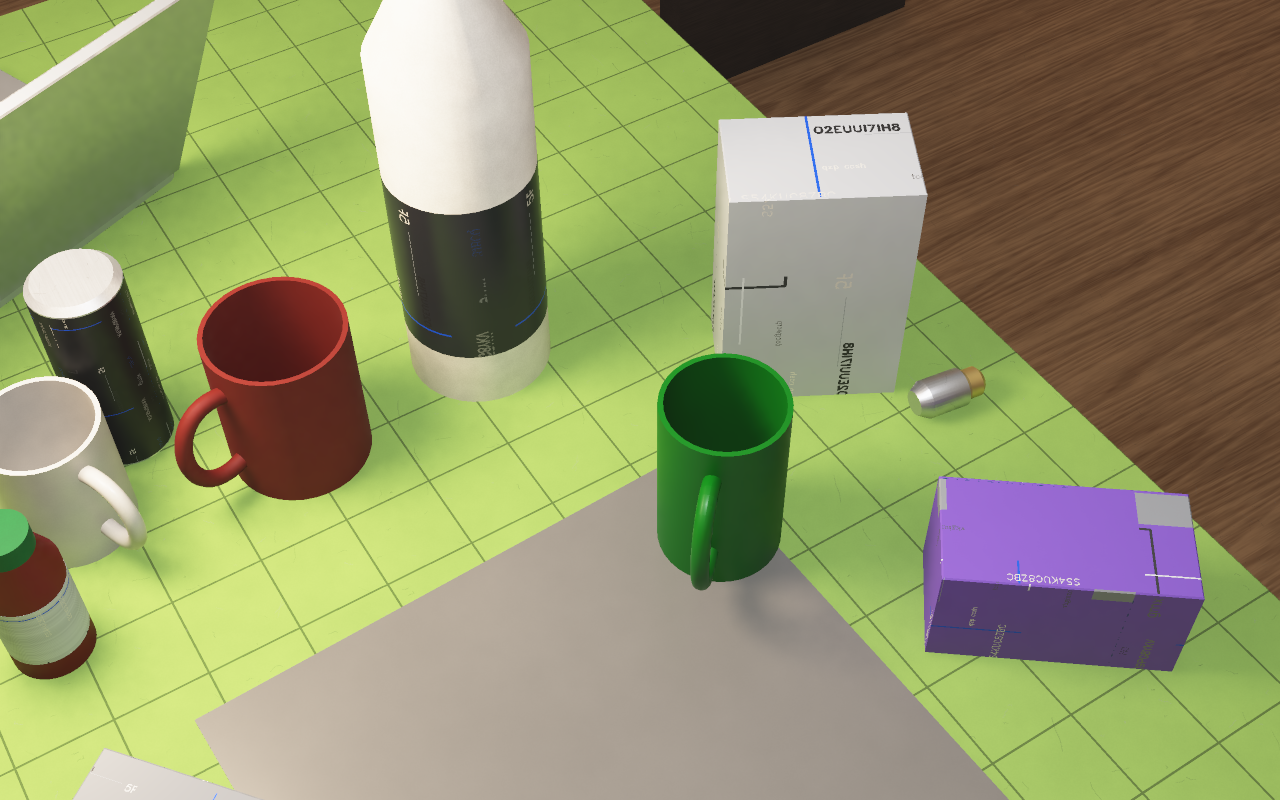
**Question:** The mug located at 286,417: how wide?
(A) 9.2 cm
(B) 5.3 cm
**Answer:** A

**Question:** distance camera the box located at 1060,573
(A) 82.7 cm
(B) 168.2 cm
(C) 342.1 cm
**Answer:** A

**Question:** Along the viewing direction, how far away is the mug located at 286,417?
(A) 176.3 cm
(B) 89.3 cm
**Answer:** B

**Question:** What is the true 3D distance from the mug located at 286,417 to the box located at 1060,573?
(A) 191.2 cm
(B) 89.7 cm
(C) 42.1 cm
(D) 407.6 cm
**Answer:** C

